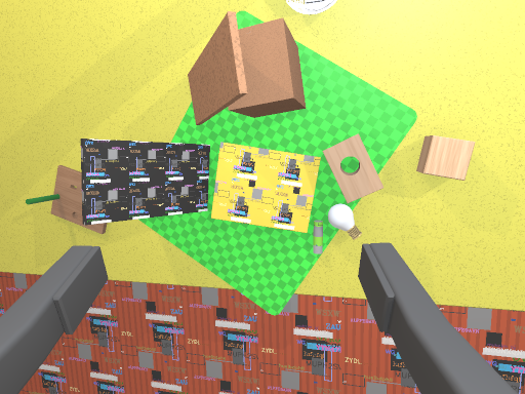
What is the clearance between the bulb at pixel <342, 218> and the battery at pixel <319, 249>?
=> 1.2 cm
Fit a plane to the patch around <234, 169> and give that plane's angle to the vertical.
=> 78 deg
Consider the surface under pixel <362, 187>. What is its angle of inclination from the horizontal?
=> 0 deg
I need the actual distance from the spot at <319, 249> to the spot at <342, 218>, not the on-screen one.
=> 6.9 cm
